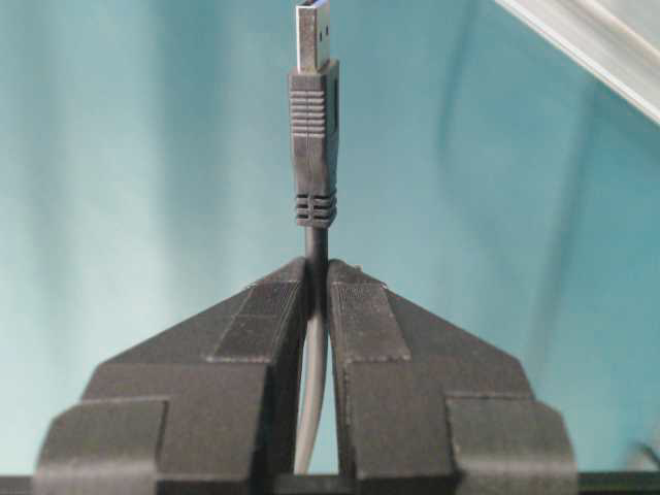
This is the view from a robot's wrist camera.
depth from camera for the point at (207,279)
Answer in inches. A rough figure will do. 14 in.
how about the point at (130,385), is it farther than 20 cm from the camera No.
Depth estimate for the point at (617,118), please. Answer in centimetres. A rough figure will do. 31 cm.
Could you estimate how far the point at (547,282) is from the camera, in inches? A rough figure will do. 14 in.
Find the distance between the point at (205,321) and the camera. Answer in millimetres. 103 mm.
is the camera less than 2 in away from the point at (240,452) No.
